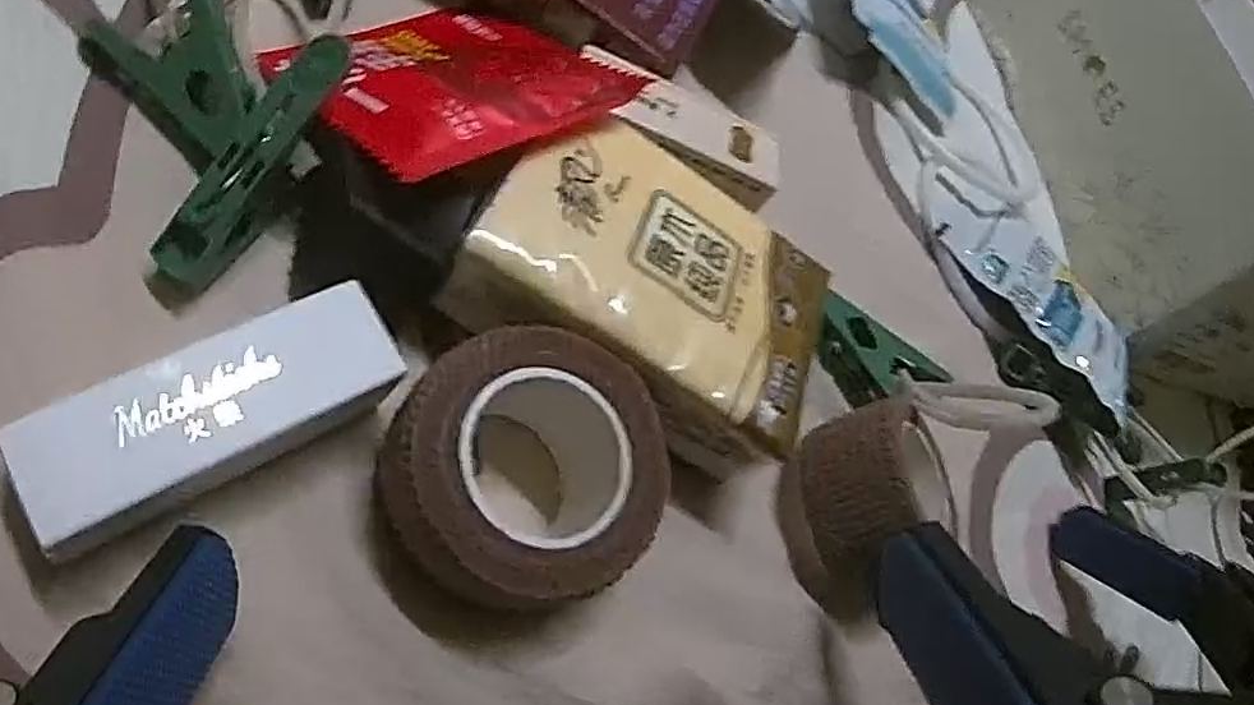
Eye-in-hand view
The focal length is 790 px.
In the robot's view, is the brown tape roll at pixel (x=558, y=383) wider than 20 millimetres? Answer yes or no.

Yes.

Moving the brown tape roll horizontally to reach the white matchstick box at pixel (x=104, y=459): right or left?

Left.

